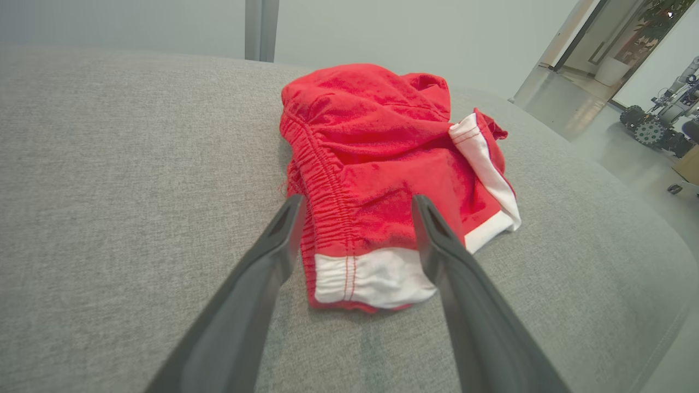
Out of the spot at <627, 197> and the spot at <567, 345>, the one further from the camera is the spot at <627, 197>.
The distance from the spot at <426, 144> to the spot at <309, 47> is 0.585 m.
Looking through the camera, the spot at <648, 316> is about 0.223 m away.
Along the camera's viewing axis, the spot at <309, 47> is 0.669 m out.
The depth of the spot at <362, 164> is 0.153 m.
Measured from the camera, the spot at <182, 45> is 0.548 m away.
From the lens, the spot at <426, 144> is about 0.206 m away.
